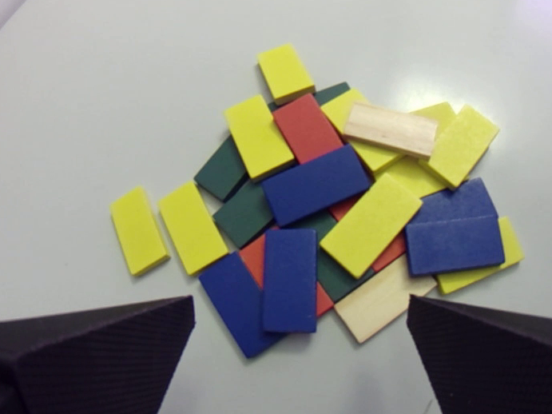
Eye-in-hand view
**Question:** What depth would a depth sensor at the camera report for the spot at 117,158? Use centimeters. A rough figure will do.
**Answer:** Approx. 20 centimeters

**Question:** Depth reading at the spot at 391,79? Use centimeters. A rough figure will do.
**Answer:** Approx. 18 centimeters

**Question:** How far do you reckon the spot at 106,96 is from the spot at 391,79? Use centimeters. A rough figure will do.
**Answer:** Approx. 18 centimeters

